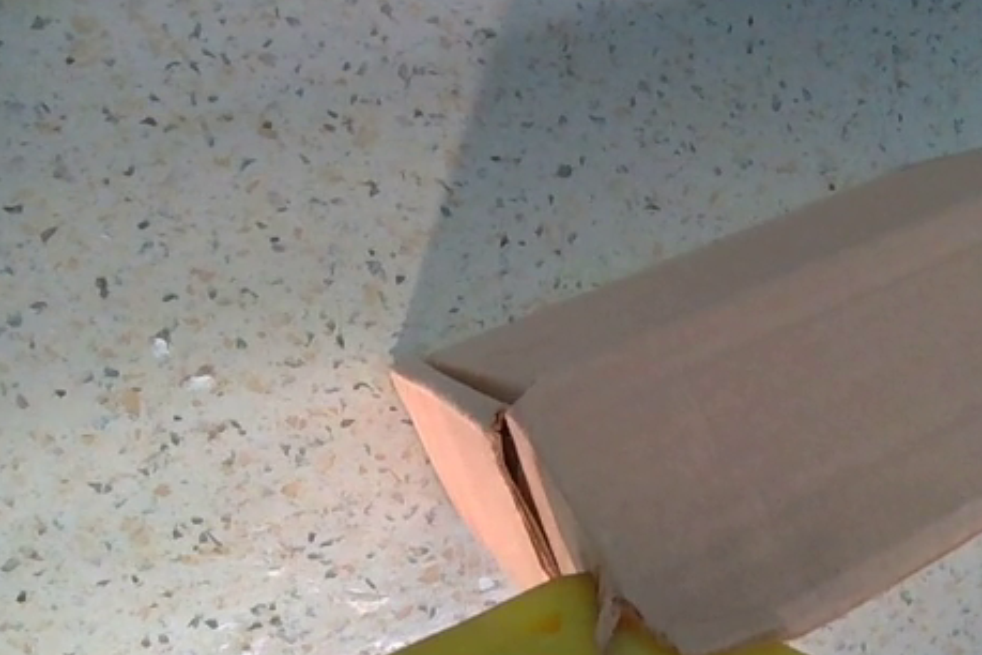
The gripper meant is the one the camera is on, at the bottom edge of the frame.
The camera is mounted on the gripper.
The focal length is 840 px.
How far do I shift left or right to line up with the box near <771, 422> in centimeters? 1.9 centimetres to the right
Along the approach axis only, how far from the fingertips to the box near <771, 422> in centimeters? 1.4 centimetres
Please tell me if, in the camera image, the end effector must shift up or down to be aimed at the box near <771, 422>. up
